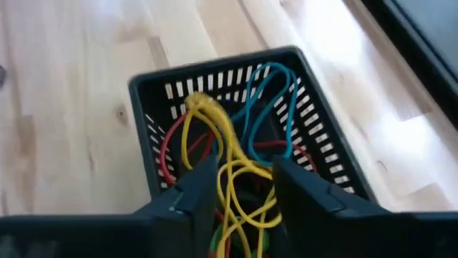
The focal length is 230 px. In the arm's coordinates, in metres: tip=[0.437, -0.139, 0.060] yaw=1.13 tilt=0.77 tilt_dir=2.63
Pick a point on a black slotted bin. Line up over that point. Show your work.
Black slotted bin: at (161, 89)
Going straight down, the gripper lands at: (241, 181)
Gap right in the picture ≈ -0.051 m
Gap up in the picture ≈ 0.052 m
Picture right, in the arm's axes = (cos(yaw), sin(yaw)) = (cos(1.13), sin(1.13)) = (0.427, 0.904)
Picture up, in the arm's axes = (-sin(yaw), cos(yaw)) = (-0.904, 0.427)
Move = gap right × picture right + gap up × picture up = -0.051 × (0.427, 0.904) + 0.052 × (-0.904, 0.427) = (-0.069, -0.024) m
Target = tip + move = (0.437, -0.139) + (-0.069, -0.024) = (0.368, -0.163) m
Distance to move = √((-0.069)² + (-0.024)²) = 0.073 m
Lined up before moving (within 0.02 m)? 0.073 ≥ 0.02, so no
